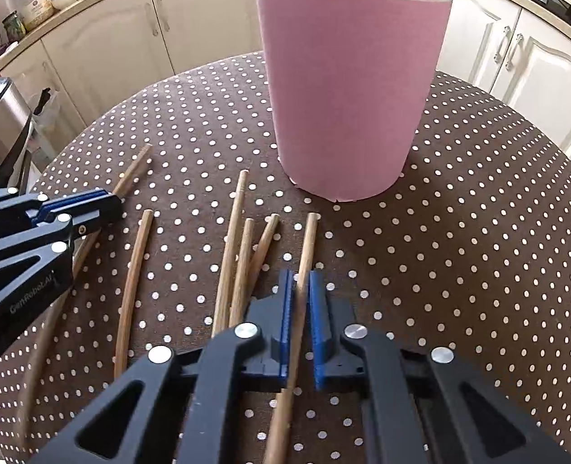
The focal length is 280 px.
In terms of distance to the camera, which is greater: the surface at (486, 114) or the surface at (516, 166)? surface at (486, 114)
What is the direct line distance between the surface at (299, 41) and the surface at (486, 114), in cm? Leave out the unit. 19.6
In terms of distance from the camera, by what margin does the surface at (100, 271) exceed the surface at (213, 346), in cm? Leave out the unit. 6.5
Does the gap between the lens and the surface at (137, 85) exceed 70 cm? yes
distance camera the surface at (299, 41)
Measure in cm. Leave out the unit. 7.9
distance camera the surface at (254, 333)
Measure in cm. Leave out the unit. 7.9
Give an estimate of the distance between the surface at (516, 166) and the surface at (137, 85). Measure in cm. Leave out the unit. 118.3
